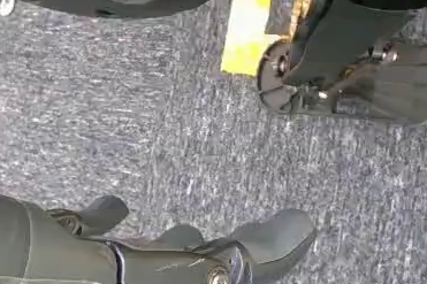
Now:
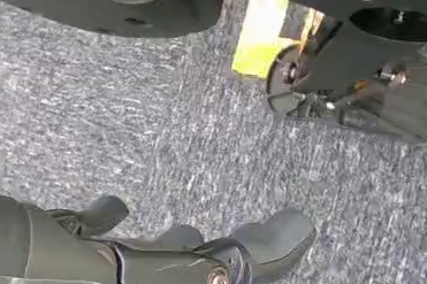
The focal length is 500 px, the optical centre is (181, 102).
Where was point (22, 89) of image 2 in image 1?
[11, 109]
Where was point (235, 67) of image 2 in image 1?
[224, 67]
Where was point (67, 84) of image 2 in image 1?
[57, 100]
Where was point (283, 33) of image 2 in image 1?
[269, 30]
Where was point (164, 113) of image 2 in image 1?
[157, 120]
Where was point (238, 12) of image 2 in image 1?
[222, 13]
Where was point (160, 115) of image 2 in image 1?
[153, 122]
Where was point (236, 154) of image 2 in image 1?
[233, 154]
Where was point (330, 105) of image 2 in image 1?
[323, 94]
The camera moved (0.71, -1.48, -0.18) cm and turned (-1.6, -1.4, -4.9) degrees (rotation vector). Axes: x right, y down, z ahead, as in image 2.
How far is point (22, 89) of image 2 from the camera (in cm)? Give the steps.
In image 1: (11, 109)
Lens distortion: small
Corrected for the turn = (11, 109) rotated by (1.6, 1.4, 4.9) degrees = (25, 81)
Shift in y = 81 - 89 = -8 px, too small to triangulate
Depth by eye ≈ 105.0 cm
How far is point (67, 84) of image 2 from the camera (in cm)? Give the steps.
In image 1: (57, 100)
Lens distortion: small
Corrected for the turn = (57, 100) rotated by (1.6, 1.4, 4.9) degrees = (71, 76)
Shift in y = 76 - 84 = -8 px, too small to triangulate
Depth by eye ≈ 98.0 cm
